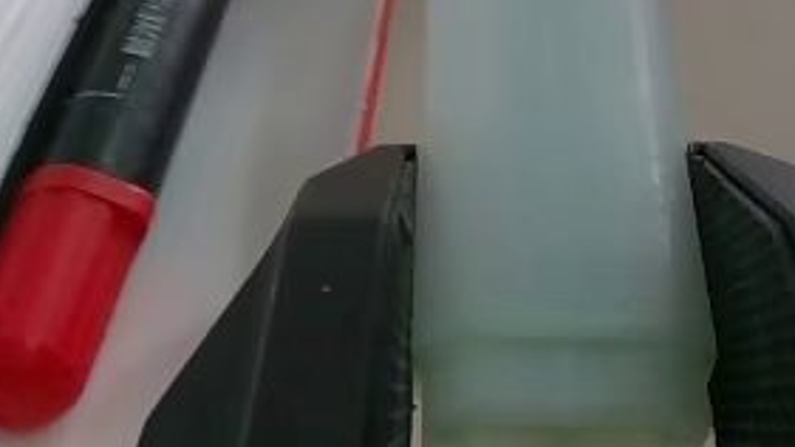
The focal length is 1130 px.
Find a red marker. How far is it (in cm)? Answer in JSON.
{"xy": [21, 352], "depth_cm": 13.2}
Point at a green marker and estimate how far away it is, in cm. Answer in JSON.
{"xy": [564, 309], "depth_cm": 8.6}
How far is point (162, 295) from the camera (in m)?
0.156
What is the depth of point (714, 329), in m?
0.086
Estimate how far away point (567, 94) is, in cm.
10.0
